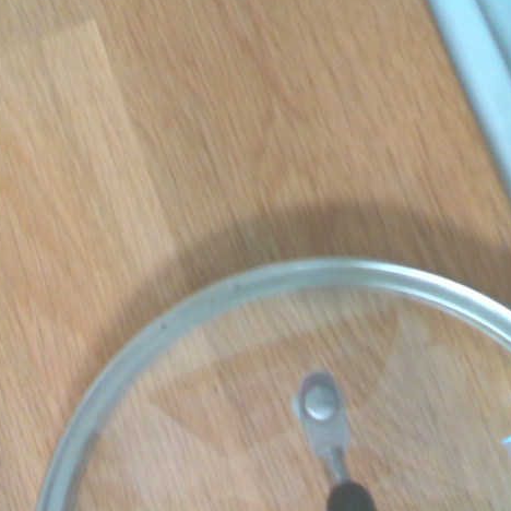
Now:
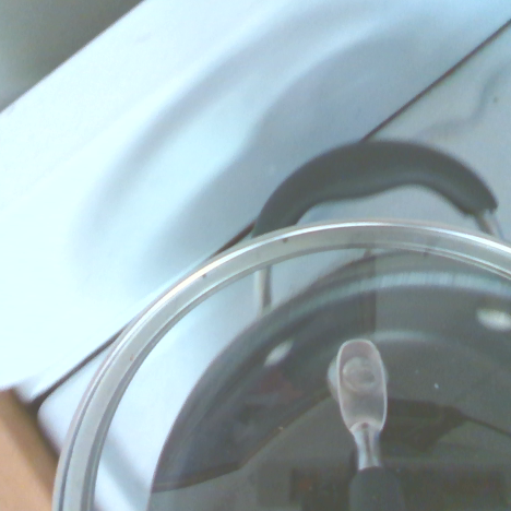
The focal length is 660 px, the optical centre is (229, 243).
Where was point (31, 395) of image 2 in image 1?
out of view
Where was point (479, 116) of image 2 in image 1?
out of view
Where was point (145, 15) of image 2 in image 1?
out of view
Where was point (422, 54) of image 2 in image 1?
out of view
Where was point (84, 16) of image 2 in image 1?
out of view
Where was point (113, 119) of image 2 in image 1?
out of view
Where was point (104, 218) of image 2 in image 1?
out of view
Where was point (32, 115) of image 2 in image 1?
out of view
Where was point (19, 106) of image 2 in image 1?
out of view
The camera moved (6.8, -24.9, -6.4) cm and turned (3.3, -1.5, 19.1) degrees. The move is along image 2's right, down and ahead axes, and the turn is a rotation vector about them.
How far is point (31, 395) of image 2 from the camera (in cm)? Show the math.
Match in image 1: out of view, so can't triangulate
Estimated depth ≈ 30.3 cm
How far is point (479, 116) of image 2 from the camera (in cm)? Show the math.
Match in image 1: out of view, so can't triangulate
Estimated depth ≈ 30.8 cm
